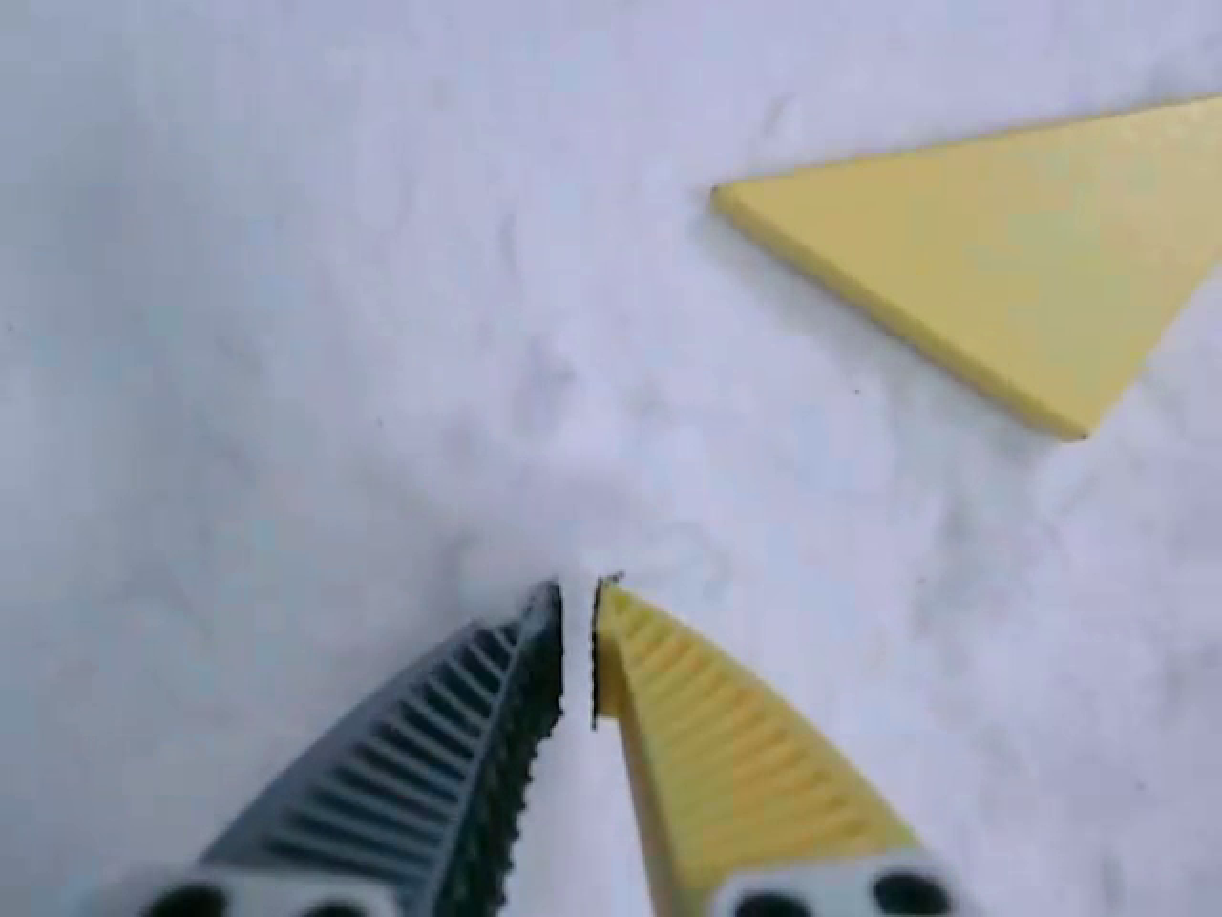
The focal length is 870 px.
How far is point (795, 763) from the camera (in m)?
0.095
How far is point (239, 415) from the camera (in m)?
0.133
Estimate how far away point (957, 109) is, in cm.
12.8
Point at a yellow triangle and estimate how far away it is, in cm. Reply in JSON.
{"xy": [1033, 256], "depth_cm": 12.3}
